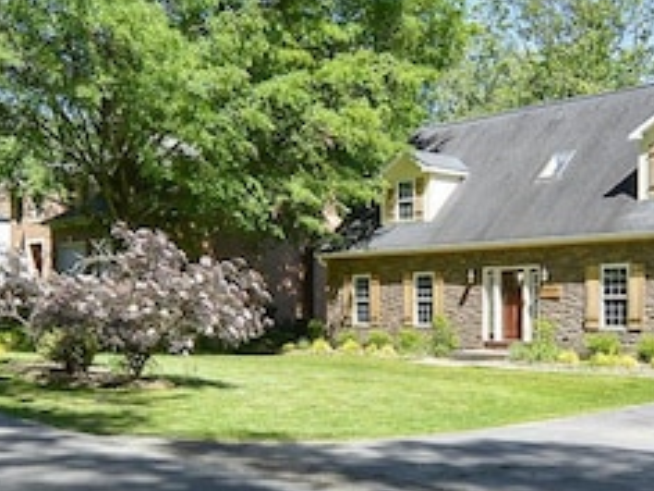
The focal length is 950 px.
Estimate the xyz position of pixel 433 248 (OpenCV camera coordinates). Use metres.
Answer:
(2.98, 0.12, 26.25)

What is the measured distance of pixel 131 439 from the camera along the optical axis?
1020 centimetres

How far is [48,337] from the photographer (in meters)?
15.9

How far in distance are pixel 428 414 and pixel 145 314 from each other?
4.38 metres

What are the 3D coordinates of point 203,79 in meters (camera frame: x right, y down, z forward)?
(-2.53, -3.39, 20.43)

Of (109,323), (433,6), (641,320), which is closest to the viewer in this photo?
(109,323)

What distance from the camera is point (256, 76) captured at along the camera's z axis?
2377 cm

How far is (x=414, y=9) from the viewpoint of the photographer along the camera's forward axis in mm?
26562

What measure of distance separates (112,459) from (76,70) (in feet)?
47.4

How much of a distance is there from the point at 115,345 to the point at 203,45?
893 cm

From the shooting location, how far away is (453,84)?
50176 mm

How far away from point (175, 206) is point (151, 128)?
182 inches

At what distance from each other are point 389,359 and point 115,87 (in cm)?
998

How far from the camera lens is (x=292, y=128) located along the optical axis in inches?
962

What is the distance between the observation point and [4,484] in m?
7.39

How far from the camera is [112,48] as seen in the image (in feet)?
69.3

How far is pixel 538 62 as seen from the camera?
145 ft

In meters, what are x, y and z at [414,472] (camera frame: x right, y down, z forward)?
(0.83, 2.15, 8.73)

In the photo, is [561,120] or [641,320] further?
[561,120]

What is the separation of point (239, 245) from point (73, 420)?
21095mm

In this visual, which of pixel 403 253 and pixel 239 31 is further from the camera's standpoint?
pixel 403 253

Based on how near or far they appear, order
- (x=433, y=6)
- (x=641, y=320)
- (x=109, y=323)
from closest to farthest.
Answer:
(x=109, y=323), (x=641, y=320), (x=433, y=6)
